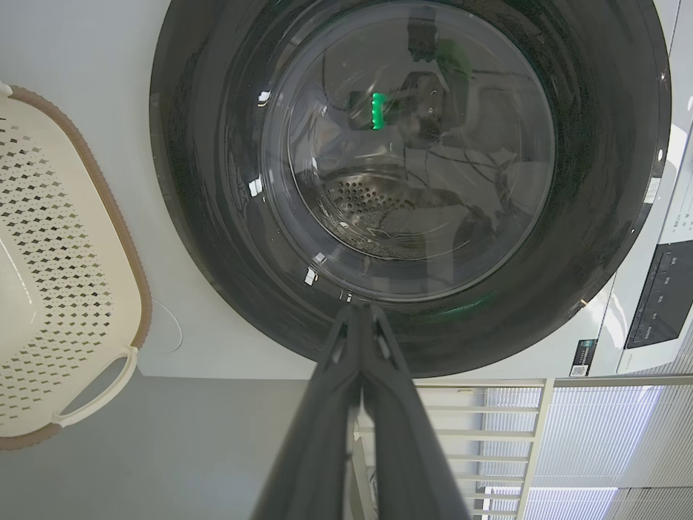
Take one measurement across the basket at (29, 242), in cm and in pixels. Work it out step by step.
Real size ≈ 29.7 cm
Endpoints: (29, 92), (29, 444)
Size in the image = 444 - 92 = 352 px
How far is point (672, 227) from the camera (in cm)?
32.9
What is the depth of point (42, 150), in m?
0.333
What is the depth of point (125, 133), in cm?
34.9
